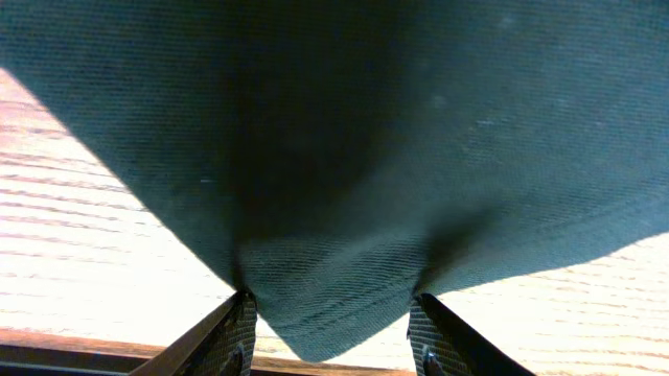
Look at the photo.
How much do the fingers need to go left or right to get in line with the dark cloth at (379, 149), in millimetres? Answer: 11 to the right
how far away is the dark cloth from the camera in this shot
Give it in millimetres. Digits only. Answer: 79
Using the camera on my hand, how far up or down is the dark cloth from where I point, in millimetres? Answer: 46 up
